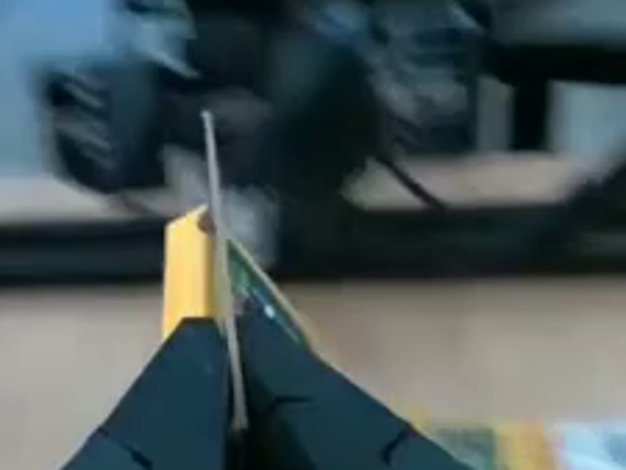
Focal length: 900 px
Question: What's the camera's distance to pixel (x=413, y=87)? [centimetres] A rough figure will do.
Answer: 35 centimetres

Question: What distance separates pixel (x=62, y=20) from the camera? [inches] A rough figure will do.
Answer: 161 inches

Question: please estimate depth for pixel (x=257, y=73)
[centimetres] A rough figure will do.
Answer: 36 centimetres

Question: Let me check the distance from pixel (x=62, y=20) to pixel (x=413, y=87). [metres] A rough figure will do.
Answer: 4.06 metres

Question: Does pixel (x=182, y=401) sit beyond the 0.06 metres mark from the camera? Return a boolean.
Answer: true

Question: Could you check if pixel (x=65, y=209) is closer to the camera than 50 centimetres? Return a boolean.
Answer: false

